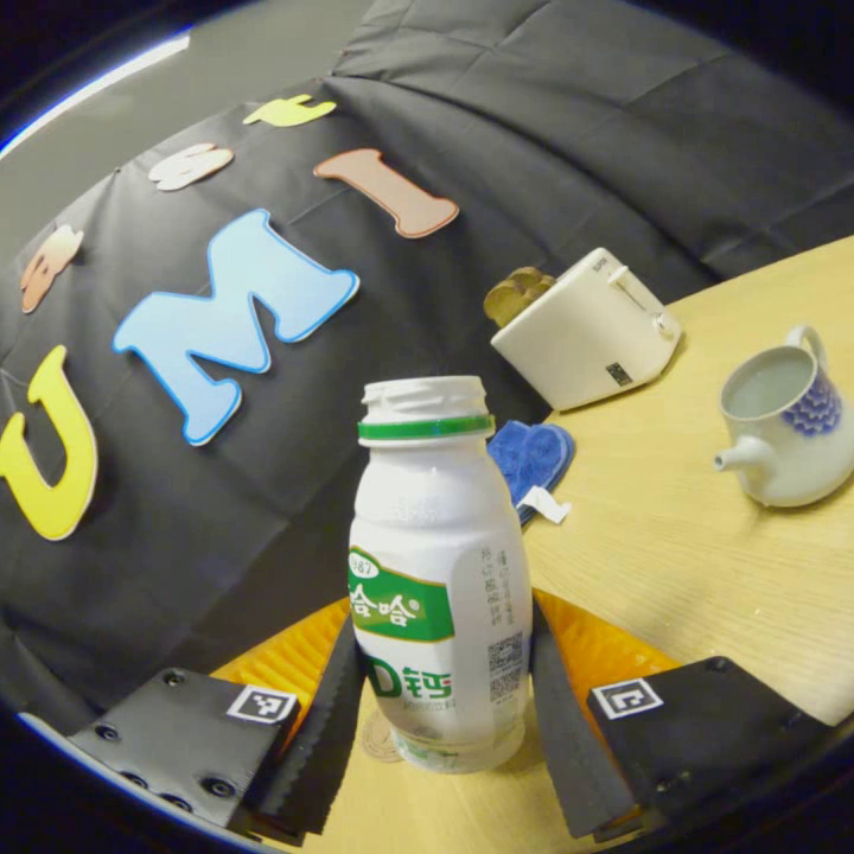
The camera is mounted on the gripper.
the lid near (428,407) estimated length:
3.0 cm.
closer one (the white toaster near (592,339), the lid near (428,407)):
The lid.
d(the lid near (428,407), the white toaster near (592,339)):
36.9 cm.
